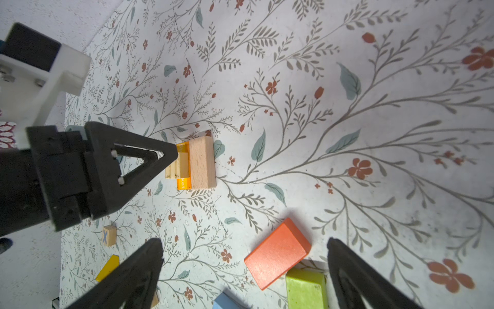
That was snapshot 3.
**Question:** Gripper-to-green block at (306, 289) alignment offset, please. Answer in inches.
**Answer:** Right by 2.0 inches / down by 2.8 inches

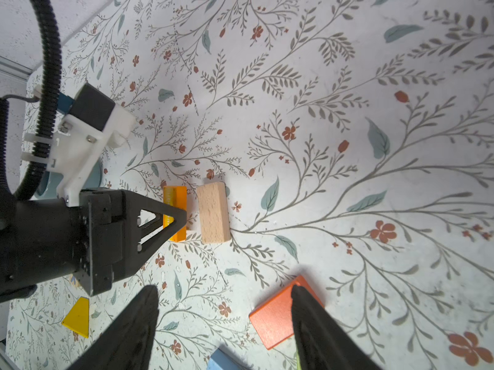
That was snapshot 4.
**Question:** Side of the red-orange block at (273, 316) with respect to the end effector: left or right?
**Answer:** Right

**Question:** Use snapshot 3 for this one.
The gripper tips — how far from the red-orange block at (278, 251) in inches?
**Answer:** 3.0 inches

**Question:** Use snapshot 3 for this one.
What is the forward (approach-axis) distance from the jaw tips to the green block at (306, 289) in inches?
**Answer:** 0.6 inches

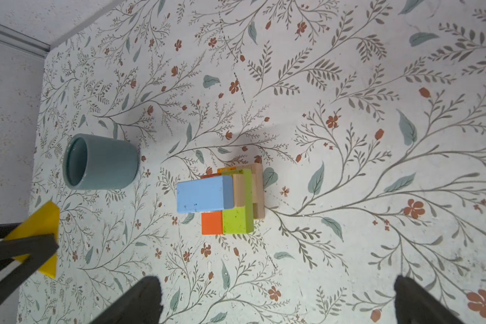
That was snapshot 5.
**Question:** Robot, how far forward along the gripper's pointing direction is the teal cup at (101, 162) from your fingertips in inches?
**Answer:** 9.6 inches

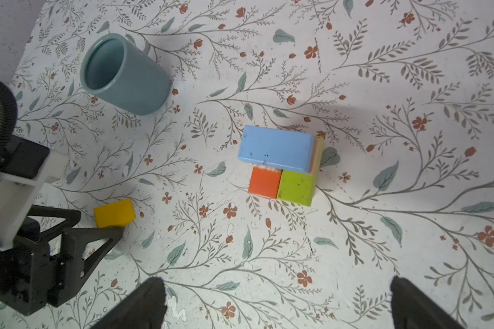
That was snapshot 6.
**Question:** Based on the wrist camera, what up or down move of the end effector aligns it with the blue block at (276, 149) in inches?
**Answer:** Up by 0.3 inches

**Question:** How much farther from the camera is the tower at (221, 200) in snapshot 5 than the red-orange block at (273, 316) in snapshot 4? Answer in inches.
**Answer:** 1.5 inches

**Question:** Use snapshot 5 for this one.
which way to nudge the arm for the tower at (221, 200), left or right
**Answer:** Left

